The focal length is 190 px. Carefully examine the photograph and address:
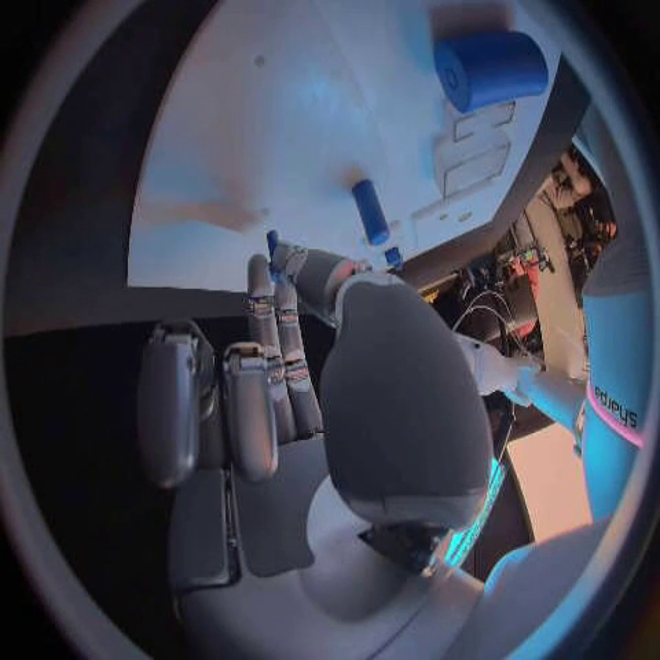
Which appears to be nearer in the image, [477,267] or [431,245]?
[431,245]

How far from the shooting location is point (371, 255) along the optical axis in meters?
0.263

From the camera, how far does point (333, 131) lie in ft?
0.270

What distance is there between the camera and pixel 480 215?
0.707ft

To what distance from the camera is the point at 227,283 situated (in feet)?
0.651

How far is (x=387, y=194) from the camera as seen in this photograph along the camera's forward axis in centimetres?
14.8

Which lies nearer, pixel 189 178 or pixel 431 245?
pixel 189 178

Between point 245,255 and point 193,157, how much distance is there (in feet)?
0.329

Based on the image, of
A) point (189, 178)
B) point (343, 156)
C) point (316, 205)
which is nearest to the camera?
point (189, 178)

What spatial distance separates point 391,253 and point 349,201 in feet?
0.438

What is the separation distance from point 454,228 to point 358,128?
0.253 m

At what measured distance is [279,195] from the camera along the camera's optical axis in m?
0.115

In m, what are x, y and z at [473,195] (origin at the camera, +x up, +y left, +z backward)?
(0.132, -0.183, -0.161)

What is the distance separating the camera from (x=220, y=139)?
0.209ft

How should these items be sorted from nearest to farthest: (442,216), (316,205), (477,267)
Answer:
(316,205) → (442,216) → (477,267)

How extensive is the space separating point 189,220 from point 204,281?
88 millimetres

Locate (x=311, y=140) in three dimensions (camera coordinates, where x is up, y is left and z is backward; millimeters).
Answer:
(86, 8, -84)

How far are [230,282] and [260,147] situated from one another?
14.7 cm

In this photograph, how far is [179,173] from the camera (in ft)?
0.218

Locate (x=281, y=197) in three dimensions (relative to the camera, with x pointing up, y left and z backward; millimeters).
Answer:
(75, 31, -116)

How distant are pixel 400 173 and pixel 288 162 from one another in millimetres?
95

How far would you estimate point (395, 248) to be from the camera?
0.251 m

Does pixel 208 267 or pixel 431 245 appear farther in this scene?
pixel 431 245
